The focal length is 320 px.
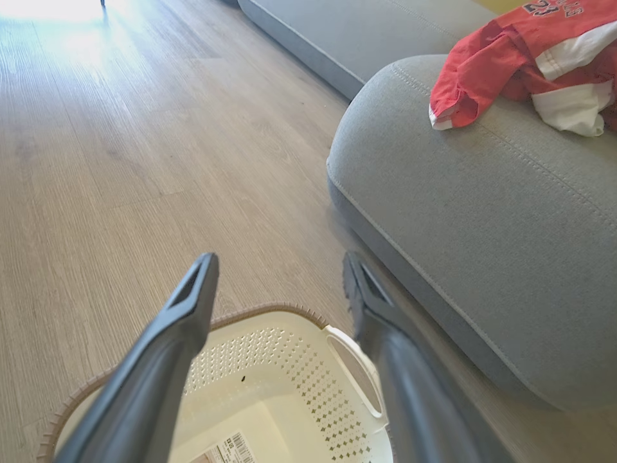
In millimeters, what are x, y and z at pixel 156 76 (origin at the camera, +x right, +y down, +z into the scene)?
(-462, -472, 906)

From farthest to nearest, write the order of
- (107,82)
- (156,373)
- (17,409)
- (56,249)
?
1. (107,82)
2. (56,249)
3. (17,409)
4. (156,373)

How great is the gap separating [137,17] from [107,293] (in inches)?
46.86

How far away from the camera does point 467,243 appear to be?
1.466 ft

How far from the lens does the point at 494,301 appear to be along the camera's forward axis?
17.49 inches

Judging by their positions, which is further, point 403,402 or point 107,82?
point 107,82

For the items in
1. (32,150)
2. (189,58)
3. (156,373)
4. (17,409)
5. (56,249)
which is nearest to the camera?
(156,373)

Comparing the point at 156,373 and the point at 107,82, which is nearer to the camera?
the point at 156,373

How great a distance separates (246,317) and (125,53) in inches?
40.60

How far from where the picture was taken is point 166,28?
3.721 ft

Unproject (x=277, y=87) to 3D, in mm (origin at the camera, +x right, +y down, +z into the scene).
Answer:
(-109, -496, 1055)

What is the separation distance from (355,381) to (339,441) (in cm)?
10.0

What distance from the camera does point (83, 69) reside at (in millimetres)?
832

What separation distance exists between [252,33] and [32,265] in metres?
1.254

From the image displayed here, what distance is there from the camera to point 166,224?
587 millimetres

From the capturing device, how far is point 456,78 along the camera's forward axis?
0.415 metres

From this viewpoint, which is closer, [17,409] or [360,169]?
[17,409]

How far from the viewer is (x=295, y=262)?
614 mm

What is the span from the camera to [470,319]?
18.99 inches

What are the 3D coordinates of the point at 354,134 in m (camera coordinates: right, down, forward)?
(0.077, -0.166, 0.537)

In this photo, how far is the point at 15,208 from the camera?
0.520 meters

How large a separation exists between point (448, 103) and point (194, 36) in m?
1.125

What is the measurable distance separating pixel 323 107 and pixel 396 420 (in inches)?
42.69
